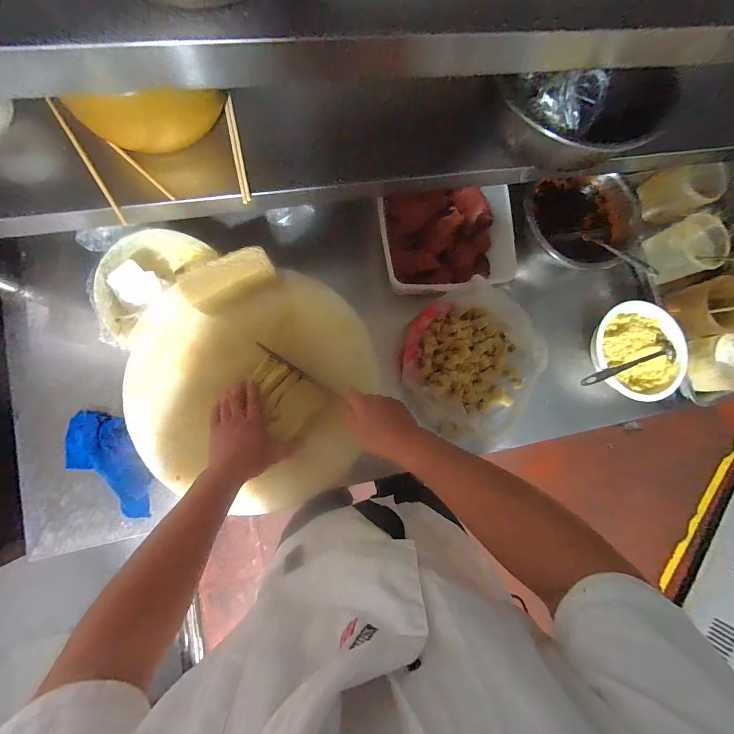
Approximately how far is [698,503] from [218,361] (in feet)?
7.608

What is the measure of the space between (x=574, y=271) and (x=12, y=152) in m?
1.111

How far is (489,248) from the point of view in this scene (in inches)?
28.35

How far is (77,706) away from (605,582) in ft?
1.488

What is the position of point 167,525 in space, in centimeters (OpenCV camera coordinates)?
(-26.2, 20.8, 42.7)

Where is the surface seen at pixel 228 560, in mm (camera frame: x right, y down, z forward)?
(-571, 797, 1340)

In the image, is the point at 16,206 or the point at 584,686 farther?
the point at 16,206

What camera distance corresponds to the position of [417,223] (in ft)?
2.301

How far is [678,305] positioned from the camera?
787mm

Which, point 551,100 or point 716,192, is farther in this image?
point 716,192

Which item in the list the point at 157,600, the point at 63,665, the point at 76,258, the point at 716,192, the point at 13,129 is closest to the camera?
the point at 63,665

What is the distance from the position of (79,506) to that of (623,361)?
3.864 ft

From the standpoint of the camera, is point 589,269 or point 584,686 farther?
point 589,269

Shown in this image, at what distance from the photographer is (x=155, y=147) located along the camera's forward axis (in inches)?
19.50

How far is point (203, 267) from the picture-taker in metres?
0.559

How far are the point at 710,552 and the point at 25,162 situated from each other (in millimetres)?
2863

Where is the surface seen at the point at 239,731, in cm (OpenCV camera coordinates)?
(-8.4, 24.0, 21.4)

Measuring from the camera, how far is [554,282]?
32.93 inches

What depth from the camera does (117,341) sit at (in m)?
0.587

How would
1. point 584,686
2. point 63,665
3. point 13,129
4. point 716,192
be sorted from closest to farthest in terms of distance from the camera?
point 584,686 < point 63,665 < point 13,129 < point 716,192

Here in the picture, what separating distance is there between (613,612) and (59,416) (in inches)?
35.58

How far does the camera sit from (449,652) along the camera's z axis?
0.242 meters

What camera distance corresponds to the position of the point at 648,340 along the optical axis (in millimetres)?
738
